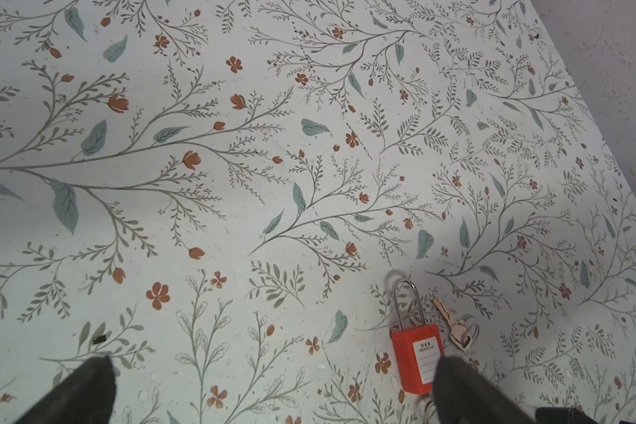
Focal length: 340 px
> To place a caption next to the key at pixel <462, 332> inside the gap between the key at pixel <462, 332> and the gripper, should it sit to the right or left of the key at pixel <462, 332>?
left
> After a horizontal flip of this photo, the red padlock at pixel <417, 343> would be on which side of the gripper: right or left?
left
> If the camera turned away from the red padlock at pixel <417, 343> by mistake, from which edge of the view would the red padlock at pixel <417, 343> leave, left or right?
right
